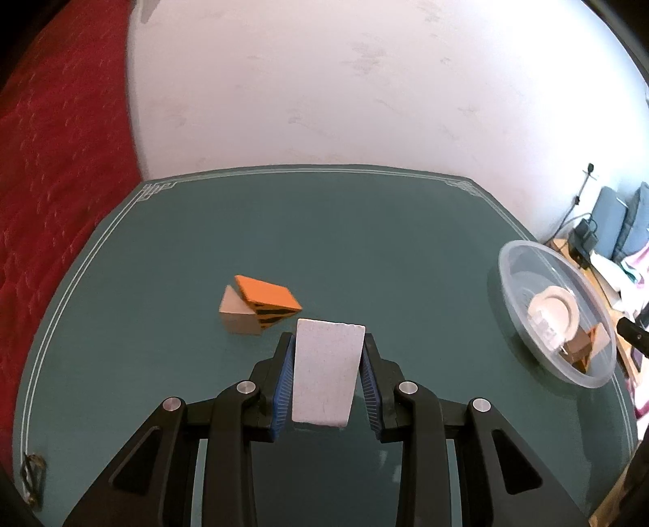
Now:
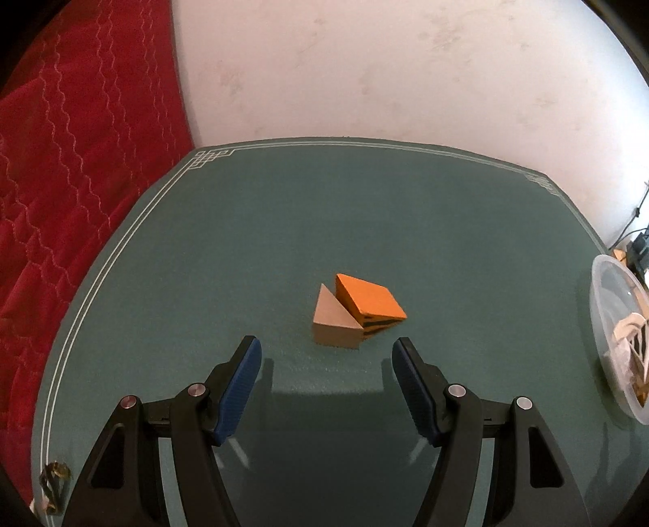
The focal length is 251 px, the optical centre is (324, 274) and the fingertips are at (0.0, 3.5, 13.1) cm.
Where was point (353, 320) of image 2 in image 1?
[248, 308]
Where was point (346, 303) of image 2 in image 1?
[243, 295]
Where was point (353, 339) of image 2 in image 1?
[254, 327]
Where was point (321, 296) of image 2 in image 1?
[226, 292]
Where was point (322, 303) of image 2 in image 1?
[226, 298]
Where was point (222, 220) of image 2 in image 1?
[164, 245]
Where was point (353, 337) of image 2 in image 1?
[253, 324]
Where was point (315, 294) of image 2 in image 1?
[223, 291]
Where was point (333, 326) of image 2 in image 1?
[233, 314]
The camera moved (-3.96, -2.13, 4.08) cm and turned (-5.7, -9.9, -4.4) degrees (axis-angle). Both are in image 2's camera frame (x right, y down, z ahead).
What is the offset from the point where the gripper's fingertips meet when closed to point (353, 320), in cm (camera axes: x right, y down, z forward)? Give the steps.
Match in image 1: (248, 308)
Lens distortion: small
Without the rotation = (248, 308) rotated by (5.7, 9.9, 4.4) degrees = (292, 278)
Disparity in x = 292 − 353 = -61 px
Pixels from centre = 292 − 324 = -32 px
Depth = (focal length × move right − pixels from centre × move ahead) ÷ disparity = (251 × (-3.96) − (-32) × 4.08) ÷ (-61) = (-993.96 − (-130.56)) ÷ (-61) = -863.4 ÷ (-61) = 14.2 cm
Right of the camera = (x − centre x) × depth ÷ focal length = (353 − 324) × 14.2 ÷ 251 = 1.6 cm
Down from the camera = (y − centre y) × depth ÷ focal length = (320 − 274) × 14.2 ÷ 251 = 2.6 cm
From the fingertips = (right, down, depth) − fingertips = (1.6, 2.6, 14.2) − (0.0, 3.5, 13.1) = (1.6, -0.9, 1.1) cm
Between the fingers? maybe
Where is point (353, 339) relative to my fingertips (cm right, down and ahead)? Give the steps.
Match in image 1: (254, 327)
Lens distortion: too large to triangulate
Estimated depth ≈ 14.6 cm
Right of the camera = (x − centre x) × depth ÷ focal length = (353 − 324) × 14.6 ÷ 251 = 1.7 cm
Down from the camera = (y − centre y) × depth ÷ focal length = (339 − 274) × 14.6 ÷ 251 = 3.8 cm
From the fingertips = (right, down, depth) − fingertips = (1.7, 3.8, 14.6) − (0.0, 3.5, 13.1) = (1.7, 0.3, 1.5) cm
Between the fingers? maybe
